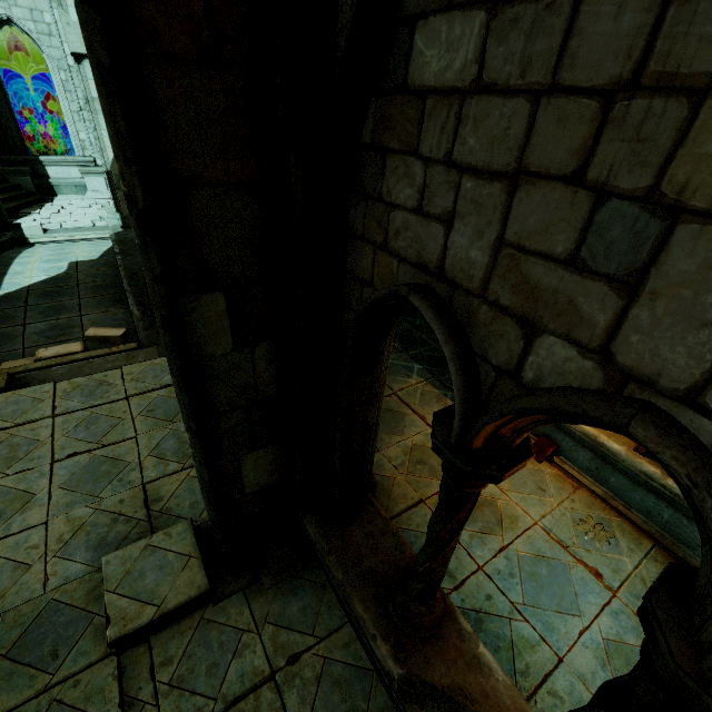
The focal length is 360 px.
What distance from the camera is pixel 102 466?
14.4 feet

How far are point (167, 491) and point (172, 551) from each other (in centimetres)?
88

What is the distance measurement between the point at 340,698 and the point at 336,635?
1.34 ft

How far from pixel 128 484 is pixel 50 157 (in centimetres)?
1778

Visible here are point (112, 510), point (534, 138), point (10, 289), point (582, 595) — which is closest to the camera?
point (534, 138)

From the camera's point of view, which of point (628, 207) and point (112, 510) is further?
point (112, 510)

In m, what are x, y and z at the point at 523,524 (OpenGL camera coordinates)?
(1.98, -2.00, -4.22)

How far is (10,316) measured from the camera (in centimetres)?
716

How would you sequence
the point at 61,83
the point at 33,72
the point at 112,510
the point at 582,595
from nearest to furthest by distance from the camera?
the point at 582,595 < the point at 112,510 < the point at 61,83 < the point at 33,72

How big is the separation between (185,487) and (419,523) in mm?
2793

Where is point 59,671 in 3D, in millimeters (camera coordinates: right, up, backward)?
(-2297, -2443, -2758)

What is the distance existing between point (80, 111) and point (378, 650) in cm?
2106

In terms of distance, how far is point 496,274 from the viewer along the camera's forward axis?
1367mm

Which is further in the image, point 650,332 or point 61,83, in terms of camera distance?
point 61,83

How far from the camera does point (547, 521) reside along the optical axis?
423cm

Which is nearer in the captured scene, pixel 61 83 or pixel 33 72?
pixel 61 83

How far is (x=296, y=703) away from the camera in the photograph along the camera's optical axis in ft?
9.04

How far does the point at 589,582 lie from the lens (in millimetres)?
3723

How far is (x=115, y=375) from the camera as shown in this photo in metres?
5.84

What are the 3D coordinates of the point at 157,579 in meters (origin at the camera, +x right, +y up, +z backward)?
(-1.82, -2.04, -3.25)

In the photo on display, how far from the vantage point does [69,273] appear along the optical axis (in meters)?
8.88

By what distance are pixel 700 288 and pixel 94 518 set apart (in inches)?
199

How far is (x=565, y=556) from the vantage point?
3.93 metres
